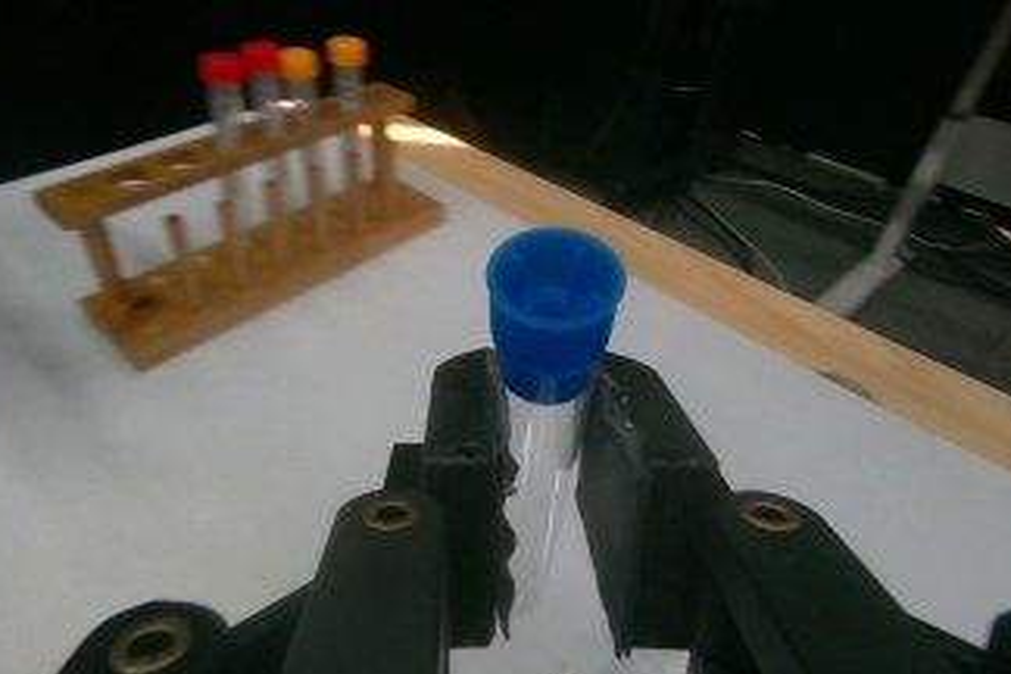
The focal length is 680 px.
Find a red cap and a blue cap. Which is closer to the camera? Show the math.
Red cap: at (219, 63), depth ≈ 36.3 cm
Blue cap: at (553, 269), depth ≈ 7.4 cm
Comparison: 7.4 < 36.3
Answer: blue cap
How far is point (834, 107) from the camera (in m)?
1.91
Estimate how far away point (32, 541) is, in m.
0.29
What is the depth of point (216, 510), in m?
0.31
